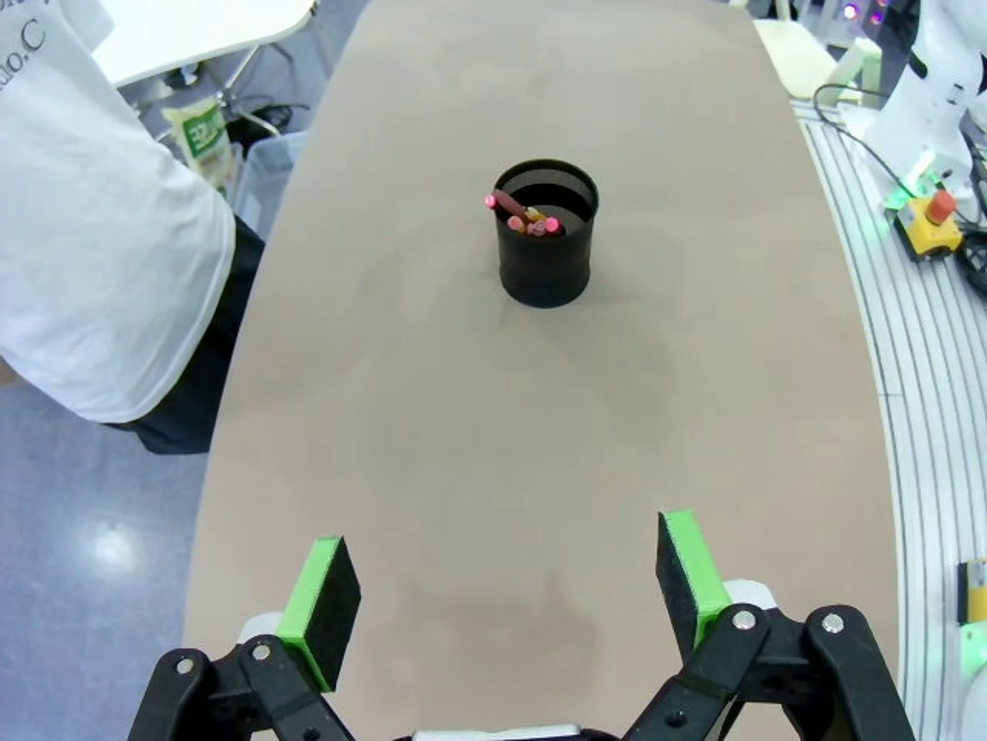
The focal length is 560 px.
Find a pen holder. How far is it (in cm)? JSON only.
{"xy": [543, 269], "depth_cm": 43.4}
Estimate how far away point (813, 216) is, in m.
0.510
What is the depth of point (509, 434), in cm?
44.4
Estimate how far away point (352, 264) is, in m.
0.521
